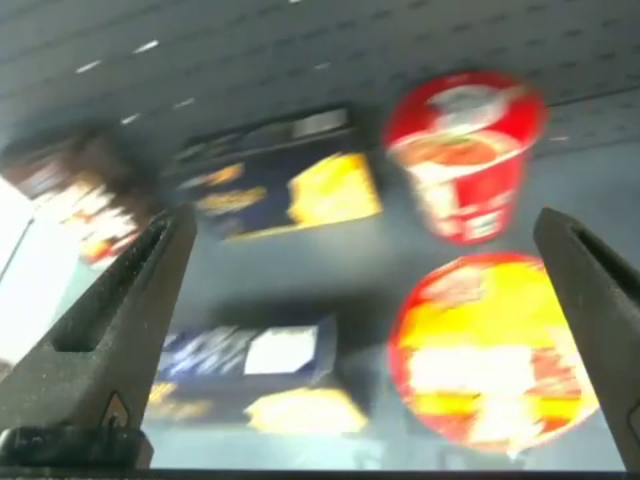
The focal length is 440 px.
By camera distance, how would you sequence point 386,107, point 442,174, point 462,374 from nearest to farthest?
point 462,374 → point 442,174 → point 386,107

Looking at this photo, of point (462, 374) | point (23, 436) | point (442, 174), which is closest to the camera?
point (23, 436)

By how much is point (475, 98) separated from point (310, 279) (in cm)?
20.1

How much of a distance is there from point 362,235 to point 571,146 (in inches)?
7.94

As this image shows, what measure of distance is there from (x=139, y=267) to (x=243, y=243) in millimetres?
350

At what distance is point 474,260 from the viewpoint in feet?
0.774

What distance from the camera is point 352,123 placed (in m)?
0.341

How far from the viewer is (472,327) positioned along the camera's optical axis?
0.214 metres

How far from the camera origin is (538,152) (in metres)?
0.389

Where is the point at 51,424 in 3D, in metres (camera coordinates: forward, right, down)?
(0.064, -0.039, 0.027)

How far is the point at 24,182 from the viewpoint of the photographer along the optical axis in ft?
1.242

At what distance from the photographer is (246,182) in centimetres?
38.5

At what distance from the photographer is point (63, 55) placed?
0.338 m

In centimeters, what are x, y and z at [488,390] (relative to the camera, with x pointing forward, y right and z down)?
(19.5, 7.7, 6.8)

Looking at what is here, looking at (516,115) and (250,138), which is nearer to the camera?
(516,115)

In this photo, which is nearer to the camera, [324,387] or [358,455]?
[324,387]

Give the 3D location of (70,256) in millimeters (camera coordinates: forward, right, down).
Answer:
(523, -296, 20)

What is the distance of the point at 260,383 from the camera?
237 millimetres

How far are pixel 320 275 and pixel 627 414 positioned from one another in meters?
0.317

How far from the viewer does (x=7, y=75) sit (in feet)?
1.165

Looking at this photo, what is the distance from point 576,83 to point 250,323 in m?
0.331

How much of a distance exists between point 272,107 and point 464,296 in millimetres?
231

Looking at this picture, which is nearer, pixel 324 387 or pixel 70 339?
pixel 70 339
